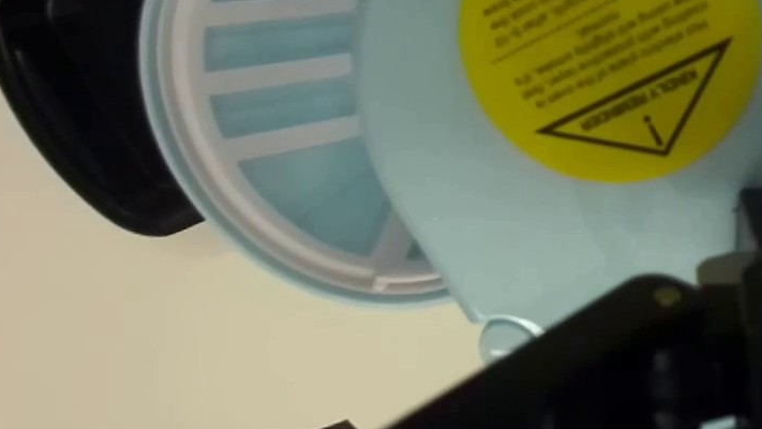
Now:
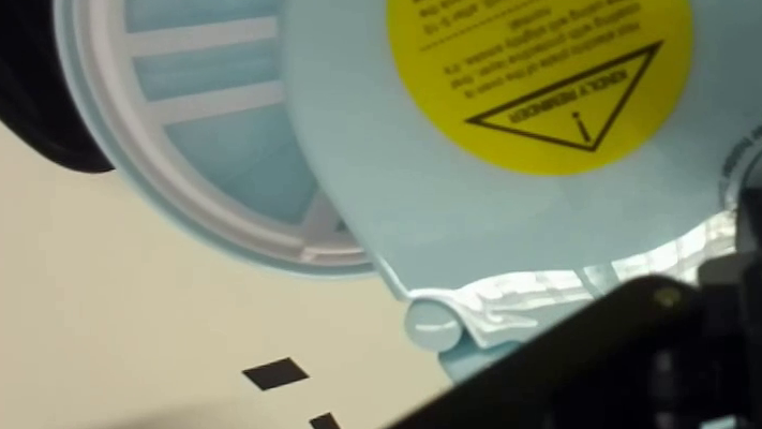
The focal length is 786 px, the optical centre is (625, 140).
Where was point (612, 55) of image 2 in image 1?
[681, 55]
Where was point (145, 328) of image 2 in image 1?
[205, 394]
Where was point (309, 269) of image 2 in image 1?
[381, 298]
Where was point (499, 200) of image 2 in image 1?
[572, 211]
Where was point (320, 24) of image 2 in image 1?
[395, 43]
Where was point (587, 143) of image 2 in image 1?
[659, 147]
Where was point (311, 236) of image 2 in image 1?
[382, 266]
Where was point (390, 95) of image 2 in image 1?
[463, 110]
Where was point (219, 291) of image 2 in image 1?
[277, 352]
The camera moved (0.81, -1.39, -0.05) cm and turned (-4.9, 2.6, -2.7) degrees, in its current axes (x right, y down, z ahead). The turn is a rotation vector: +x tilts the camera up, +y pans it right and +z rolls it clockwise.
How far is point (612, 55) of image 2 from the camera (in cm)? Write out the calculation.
In image 1: (681, 55)
Lens distortion: small
Without the rotation = (681, 55) rotated by (4.9, -2.6, 2.7) degrees = (651, -12)
Disparity in y = -12 - 55 = -67 px
Pixels from centre = -12 - 140 = -152 px
Depth = (focal length · move down - pixels from centre · move ahead) / disparity = (786 · (-1.39) - (-152) · (-0.05)) / (-67) = (-1092.54 - 7.6) / (-67) = -1100.14 / (-67) = 16.4 cm
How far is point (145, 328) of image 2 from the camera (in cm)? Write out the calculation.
In image 1: (205, 394)
Lens distortion: small
Without the rotation = (205, 394) rotated by (4.9, -2.6, 2.7) degrees = (158, 306)
Disparity in y = 306 - 328 = -22 px
Pixels from centre = 306 - 140 = 166 px
Depth = (focal length · move down - pixels from centre · move ahead) / disparity = (786 · (-1.39) - 166 · (-0.05)) / (-22) = (-1092.54 - (-8.3)) / (-22) = -1084.24 / (-22) = 49.3 cm
